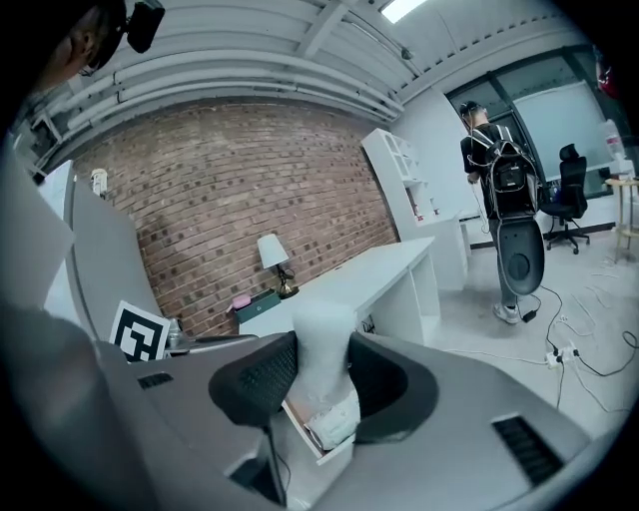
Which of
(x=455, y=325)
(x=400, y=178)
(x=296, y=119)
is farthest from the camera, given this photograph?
(x=400, y=178)

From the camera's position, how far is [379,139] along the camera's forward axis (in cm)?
143.5

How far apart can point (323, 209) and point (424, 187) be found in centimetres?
174.4

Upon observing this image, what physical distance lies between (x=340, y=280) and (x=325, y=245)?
0.456 metres

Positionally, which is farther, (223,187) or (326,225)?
(326,225)

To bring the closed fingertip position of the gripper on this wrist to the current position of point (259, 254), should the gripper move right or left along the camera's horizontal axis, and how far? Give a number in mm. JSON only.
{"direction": "left", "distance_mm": 415}

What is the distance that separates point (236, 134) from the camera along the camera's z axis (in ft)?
3.019

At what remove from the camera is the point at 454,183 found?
1807 millimetres

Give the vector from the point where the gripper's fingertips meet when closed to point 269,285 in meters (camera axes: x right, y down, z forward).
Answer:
(-0.351, 0.147, 0.869)

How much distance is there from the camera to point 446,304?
125.8cm

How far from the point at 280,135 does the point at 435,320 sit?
2.099m

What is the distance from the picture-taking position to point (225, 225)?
2.838 feet

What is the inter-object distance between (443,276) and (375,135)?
73.02 inches

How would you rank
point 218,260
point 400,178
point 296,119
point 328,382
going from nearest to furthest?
point 328,382
point 218,260
point 296,119
point 400,178

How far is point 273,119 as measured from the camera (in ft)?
3.592

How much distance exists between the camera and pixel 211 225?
2.684ft

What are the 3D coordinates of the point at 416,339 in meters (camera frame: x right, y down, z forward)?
(0.700, 0.619, 0.924)

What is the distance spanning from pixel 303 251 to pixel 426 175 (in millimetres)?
2563

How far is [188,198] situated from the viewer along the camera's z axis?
2.443 feet

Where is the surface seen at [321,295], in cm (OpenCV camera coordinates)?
(0.0, 20.2, 75.0)

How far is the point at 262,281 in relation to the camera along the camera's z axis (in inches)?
37.57

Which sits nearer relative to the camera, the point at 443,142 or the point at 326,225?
the point at 326,225

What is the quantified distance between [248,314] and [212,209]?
2.303ft

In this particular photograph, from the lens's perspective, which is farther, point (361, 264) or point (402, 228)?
point (402, 228)

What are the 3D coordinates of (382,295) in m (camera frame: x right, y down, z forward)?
(0.446, 0.291, 1.043)

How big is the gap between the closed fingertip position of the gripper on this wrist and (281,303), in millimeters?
804

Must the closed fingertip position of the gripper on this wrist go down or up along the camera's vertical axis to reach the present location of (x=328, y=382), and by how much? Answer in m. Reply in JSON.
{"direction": "down", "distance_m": 0.047}
